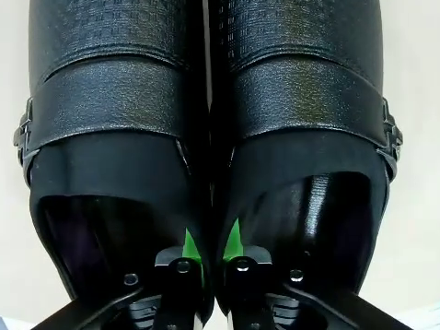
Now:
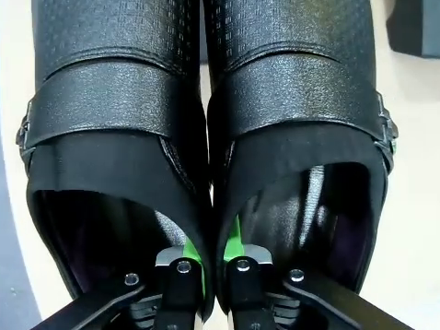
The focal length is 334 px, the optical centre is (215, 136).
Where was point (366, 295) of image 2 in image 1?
hidden
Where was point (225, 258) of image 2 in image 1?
moved
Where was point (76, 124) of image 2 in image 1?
moved
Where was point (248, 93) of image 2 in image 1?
moved
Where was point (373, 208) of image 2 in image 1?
on the gripper
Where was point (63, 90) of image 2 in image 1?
moved
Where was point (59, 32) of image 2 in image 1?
moved
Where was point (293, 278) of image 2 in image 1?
on the gripper
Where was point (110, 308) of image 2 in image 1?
on the gripper
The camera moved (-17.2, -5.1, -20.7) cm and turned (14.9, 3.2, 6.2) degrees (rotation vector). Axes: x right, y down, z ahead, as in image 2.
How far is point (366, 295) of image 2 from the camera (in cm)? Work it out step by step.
In image 1: hidden, so can't triangulate
Estimated depth ≈ 40.4 cm
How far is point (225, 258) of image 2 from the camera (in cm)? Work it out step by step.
In image 1: it moved, so can't triangulate
Estimated depth ≈ 10.8 cm
